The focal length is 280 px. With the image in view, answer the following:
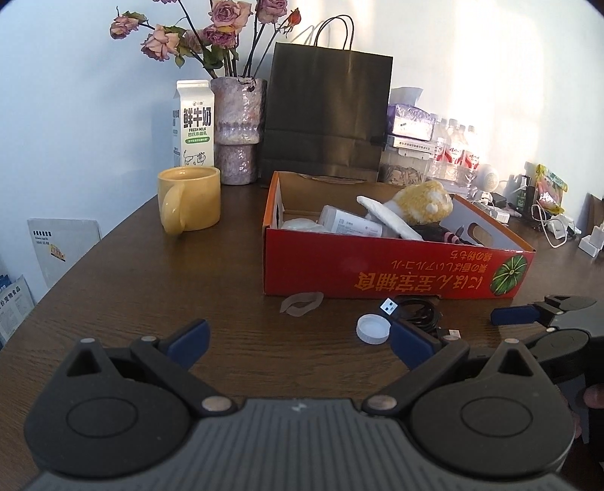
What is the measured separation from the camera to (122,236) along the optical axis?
13.75 inches

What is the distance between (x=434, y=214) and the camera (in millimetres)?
320

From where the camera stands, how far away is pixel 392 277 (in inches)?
10.29

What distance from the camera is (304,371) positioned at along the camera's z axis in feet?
0.636

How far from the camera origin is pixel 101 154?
650 millimetres

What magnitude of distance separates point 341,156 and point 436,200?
30.8 centimetres

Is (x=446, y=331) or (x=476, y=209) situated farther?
(x=476, y=209)

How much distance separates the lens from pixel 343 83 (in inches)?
20.07

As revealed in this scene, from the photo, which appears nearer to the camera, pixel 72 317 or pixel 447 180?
pixel 72 317

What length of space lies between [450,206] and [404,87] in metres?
0.386

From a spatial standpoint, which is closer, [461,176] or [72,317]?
[72,317]

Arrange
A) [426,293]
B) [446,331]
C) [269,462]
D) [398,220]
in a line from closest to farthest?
[269,462]
[446,331]
[426,293]
[398,220]

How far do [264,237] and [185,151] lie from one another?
0.373 m

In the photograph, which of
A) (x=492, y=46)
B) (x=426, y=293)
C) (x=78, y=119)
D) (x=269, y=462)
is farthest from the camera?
(x=78, y=119)

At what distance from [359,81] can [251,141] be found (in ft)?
0.870

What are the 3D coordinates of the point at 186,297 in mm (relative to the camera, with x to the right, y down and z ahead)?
(-110, 44, 255)

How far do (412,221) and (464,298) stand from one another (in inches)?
5.05

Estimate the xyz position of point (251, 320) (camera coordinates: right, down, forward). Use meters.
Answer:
(-0.042, 0.060, 0.237)

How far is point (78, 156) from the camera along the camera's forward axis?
644 millimetres

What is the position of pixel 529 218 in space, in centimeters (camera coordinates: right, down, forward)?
(70.7, -10.4, 64.8)

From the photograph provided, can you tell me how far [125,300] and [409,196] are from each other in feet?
1.183

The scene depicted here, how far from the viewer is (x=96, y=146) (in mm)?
637

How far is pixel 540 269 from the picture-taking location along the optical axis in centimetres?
38.6
